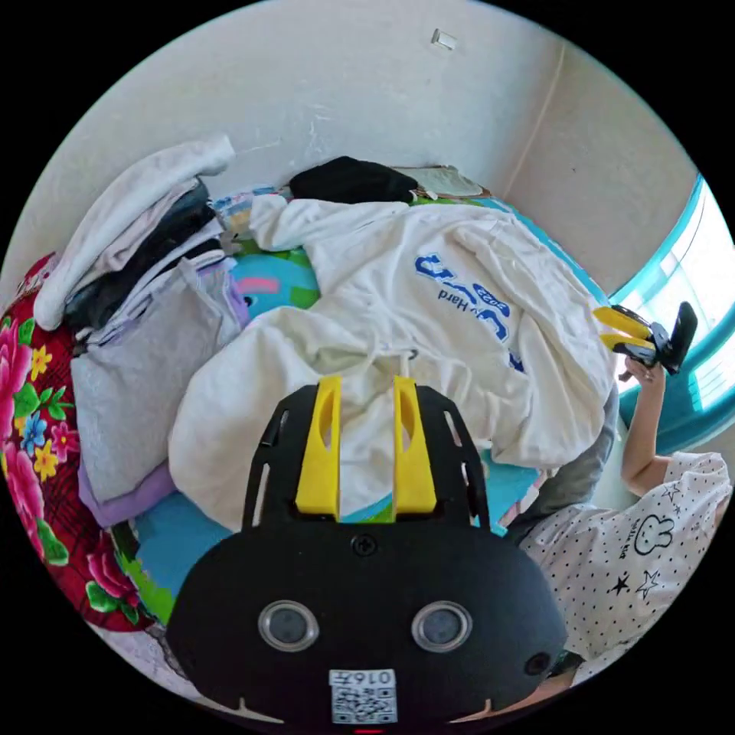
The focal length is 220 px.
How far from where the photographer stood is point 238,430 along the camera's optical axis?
0.537ft

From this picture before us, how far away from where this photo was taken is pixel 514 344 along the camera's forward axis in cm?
30.5

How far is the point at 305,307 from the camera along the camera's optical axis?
318mm

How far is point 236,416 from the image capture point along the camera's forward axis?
0.541 ft

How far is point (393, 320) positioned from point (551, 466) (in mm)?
329

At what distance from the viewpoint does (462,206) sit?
1.552 ft

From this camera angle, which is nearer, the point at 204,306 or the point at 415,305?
the point at 204,306

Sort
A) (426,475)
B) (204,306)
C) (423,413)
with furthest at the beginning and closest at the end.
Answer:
(204,306) → (423,413) → (426,475)

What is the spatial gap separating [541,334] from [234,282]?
0.56 metres

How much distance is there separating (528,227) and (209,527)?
43.47 inches

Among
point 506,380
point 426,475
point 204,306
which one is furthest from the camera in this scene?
point 506,380

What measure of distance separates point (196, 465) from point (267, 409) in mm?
88

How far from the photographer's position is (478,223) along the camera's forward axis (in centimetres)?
43.9

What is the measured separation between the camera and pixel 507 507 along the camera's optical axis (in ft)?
0.74

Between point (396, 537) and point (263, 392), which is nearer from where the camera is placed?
point (396, 537)

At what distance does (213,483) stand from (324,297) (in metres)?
0.26

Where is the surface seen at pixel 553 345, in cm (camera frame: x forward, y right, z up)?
(30.9, 33.5, 5.2)

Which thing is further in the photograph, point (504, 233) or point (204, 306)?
point (504, 233)

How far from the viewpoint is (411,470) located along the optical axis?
0.07m

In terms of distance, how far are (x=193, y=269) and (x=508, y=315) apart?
0.52m

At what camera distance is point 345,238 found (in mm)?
358

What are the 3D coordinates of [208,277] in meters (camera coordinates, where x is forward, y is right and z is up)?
(0.250, -0.244, 0.144)

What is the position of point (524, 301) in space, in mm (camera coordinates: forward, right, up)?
(340, 296, 140)
